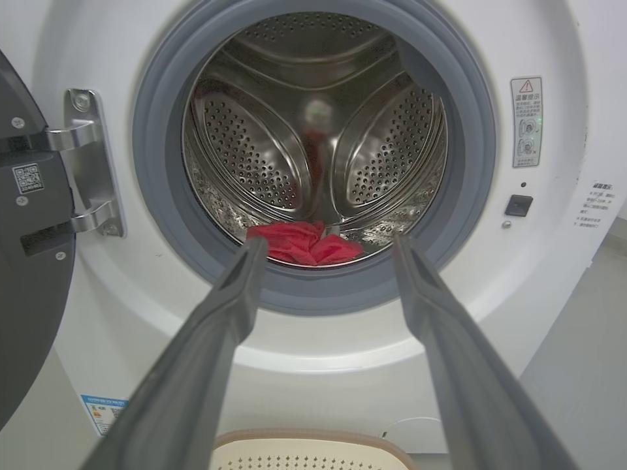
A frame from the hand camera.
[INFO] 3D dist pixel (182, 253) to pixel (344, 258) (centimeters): 22
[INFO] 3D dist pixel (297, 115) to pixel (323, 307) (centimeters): 41
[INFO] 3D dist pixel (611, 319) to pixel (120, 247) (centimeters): 122
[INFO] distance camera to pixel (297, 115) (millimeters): 641
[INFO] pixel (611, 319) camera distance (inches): 34
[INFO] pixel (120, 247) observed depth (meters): 0.36
